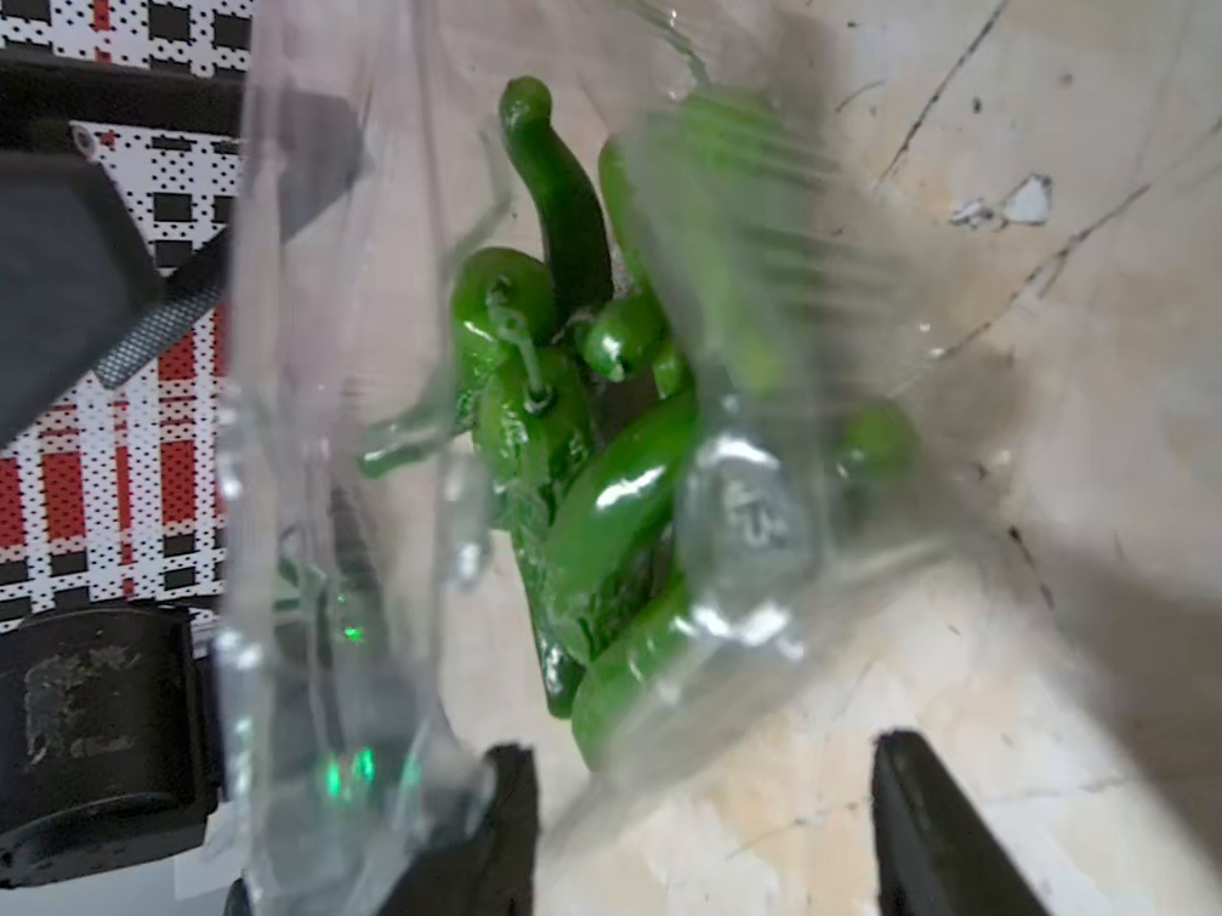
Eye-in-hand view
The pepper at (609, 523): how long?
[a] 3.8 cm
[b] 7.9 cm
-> a
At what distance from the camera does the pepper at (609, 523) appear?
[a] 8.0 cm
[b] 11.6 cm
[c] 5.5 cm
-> b
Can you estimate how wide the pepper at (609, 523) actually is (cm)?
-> 1.5 cm
